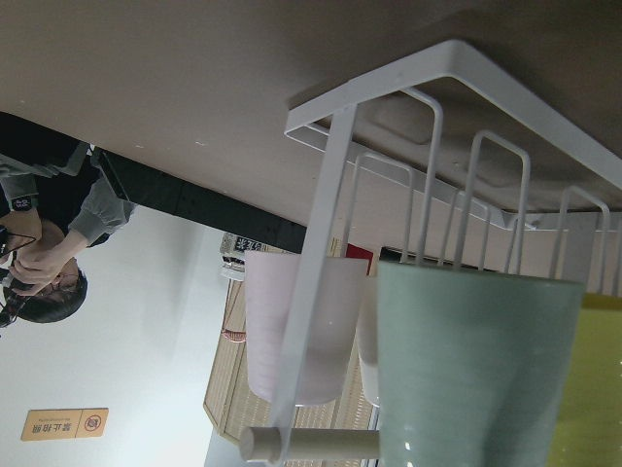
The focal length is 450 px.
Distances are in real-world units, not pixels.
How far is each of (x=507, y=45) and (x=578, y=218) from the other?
22.4cm

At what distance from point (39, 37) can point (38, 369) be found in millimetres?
2426

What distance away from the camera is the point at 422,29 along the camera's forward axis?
0.166 metres

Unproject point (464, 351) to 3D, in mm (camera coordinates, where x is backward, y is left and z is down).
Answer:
(-143, -48, 37)

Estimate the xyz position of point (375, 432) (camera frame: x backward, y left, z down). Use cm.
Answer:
(-22.8, -3.2, 9.9)

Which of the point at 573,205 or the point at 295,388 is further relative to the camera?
the point at 573,205

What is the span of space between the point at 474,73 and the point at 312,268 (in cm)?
10.3

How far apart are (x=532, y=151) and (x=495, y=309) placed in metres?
0.145

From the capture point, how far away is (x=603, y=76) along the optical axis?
16.7 centimetres

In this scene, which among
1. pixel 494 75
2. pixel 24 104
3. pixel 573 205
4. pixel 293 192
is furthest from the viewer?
pixel 293 192

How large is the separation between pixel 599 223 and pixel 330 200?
0.771 ft

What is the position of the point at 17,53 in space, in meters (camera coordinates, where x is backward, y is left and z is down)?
(-0.279, 0.183, -0.113)

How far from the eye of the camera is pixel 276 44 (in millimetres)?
199

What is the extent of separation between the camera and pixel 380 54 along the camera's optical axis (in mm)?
189

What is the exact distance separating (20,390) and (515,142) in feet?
8.446

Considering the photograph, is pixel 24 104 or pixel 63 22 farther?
pixel 24 104

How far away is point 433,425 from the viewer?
150mm

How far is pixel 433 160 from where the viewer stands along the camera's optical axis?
19.4 centimetres

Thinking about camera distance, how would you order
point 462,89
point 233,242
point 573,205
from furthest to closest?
point 233,242, point 573,205, point 462,89

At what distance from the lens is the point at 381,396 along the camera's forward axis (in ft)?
0.570

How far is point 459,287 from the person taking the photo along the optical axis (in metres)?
0.142

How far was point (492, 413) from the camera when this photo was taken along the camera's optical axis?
14.3cm

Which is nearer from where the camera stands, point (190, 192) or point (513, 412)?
point (513, 412)
